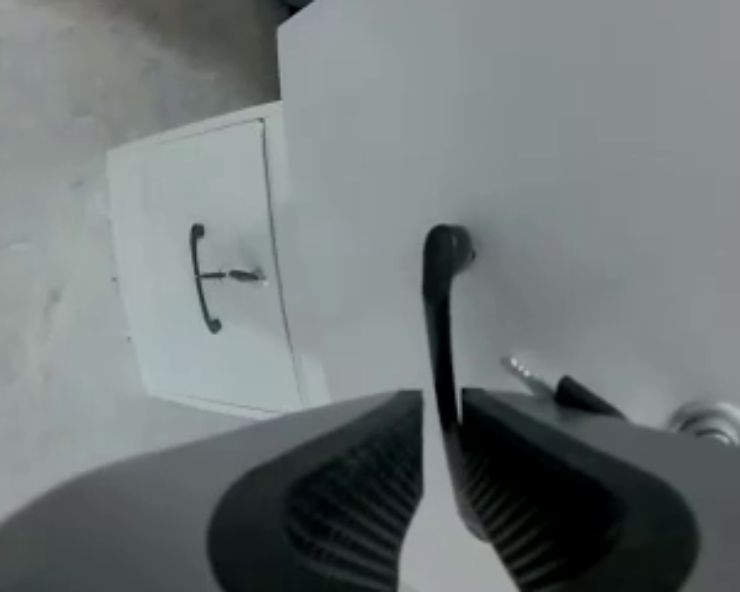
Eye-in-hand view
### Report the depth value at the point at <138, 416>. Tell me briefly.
Maybe 494 mm.

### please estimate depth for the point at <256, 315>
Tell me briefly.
It's 382 mm away.

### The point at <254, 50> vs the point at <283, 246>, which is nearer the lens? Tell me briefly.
The closer one is the point at <283, 246>.

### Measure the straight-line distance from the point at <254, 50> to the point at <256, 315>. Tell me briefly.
About 581 mm.

